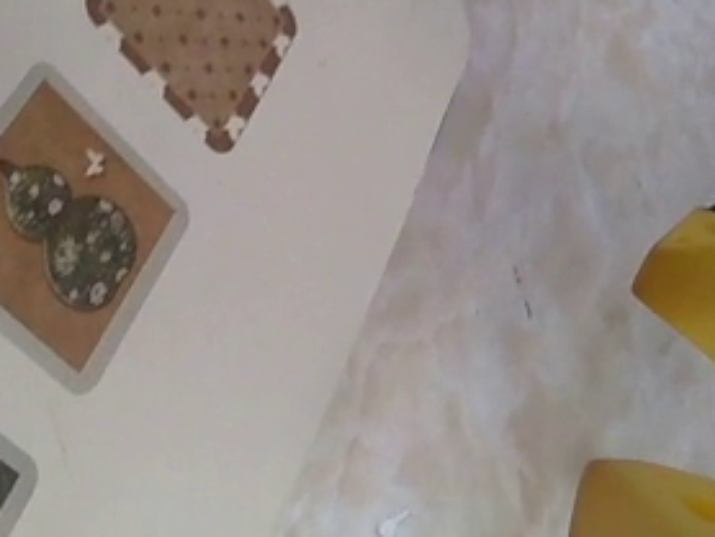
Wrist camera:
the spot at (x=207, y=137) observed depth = 17.9 cm
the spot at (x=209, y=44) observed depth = 18.1 cm
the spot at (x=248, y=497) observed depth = 17.8 cm
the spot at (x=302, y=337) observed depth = 19.3 cm
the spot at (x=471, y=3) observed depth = 41.0 cm
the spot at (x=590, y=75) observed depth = 47.5 cm
